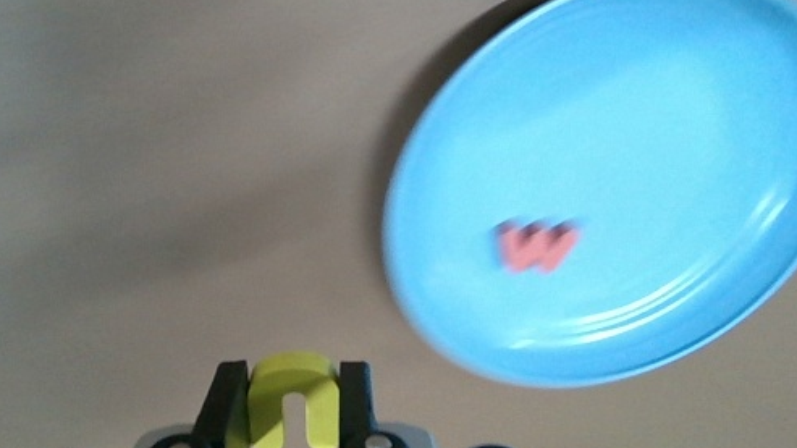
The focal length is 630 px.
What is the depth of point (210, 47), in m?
0.23
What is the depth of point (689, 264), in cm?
29.9
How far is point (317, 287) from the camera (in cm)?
29.0
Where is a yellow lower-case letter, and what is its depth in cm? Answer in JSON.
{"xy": [295, 372], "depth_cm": 14.9}
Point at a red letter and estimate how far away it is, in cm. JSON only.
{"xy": [537, 248], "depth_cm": 28.2}
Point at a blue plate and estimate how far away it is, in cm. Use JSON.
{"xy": [655, 97], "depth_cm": 26.0}
